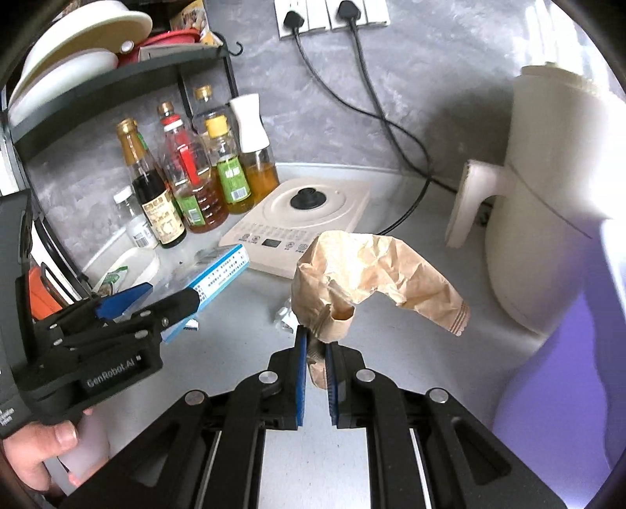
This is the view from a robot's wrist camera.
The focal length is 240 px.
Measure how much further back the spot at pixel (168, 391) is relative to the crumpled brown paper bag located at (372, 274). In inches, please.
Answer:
2.6
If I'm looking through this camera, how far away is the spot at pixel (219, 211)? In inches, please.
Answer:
15.9
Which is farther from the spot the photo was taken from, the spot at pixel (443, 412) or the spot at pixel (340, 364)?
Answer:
spot at pixel (340, 364)
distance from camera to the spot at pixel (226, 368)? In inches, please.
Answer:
8.5
